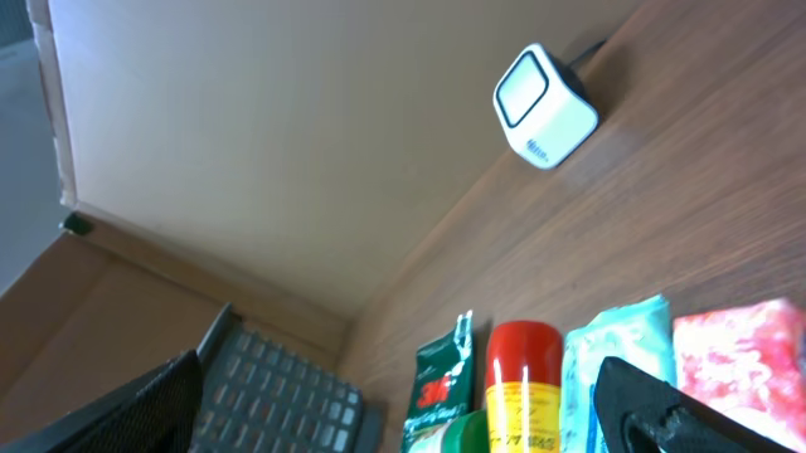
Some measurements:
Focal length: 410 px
If you scatter-plot the objects' pixel coordinates on matplotlib's default y-up axes without inverting them, which of the red packet near 739,356 or the white barcode scanner is plotted lower?
=> The white barcode scanner
If you set aside whichever of the white barcode scanner and the red packet near 739,356 is farther from the camera, is the white barcode scanner what remains?
=> No
